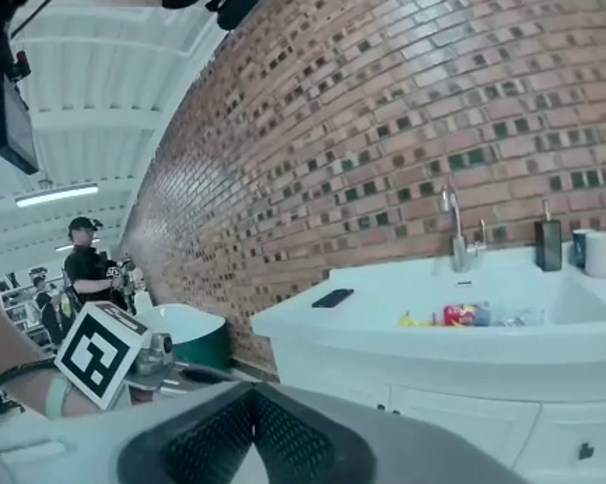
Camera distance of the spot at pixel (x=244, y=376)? around 149.4 cm
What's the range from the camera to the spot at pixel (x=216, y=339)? around 138.5 cm
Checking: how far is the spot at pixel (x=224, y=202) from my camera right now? around 136.4 cm
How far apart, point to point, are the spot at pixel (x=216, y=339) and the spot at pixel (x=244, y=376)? around 45.1 cm
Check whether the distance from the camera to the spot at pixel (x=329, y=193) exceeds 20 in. yes
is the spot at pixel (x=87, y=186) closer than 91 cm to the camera no
